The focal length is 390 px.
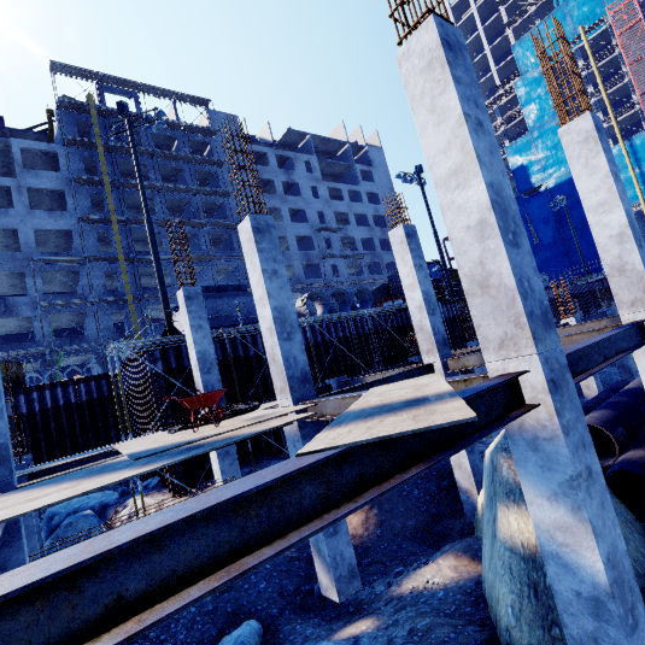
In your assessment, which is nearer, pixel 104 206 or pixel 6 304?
pixel 6 304

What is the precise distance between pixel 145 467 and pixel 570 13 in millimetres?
77273

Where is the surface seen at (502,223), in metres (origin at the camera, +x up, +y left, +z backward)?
(1.07, -1.95, -4.15)

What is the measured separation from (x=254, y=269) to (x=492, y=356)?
18.1ft

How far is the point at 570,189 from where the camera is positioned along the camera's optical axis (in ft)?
175

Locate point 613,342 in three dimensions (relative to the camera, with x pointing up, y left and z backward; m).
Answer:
(-0.32, -4.56, -5.95)

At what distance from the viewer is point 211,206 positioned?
48264mm

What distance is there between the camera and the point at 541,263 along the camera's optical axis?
5743 cm

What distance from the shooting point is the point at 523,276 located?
13.6ft

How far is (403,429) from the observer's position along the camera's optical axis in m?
2.44

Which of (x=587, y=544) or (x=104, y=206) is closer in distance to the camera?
(x=587, y=544)

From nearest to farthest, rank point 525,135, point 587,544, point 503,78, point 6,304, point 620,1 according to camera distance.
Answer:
point 587,544 → point 6,304 → point 620,1 → point 525,135 → point 503,78

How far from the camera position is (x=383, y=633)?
657 centimetres

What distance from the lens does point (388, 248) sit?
2537 inches

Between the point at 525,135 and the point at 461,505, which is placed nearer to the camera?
the point at 461,505

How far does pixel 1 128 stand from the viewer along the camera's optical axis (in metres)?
39.3

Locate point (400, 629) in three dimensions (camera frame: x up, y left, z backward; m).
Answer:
(-5.22, -1.34, -6.48)

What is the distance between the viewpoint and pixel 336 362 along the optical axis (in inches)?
819

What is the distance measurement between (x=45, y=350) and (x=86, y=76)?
2898cm

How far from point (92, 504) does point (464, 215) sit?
1718 centimetres

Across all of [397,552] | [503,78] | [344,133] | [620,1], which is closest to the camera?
[397,552]

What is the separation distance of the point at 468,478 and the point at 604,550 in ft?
23.8

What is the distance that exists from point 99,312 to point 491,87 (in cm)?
7421
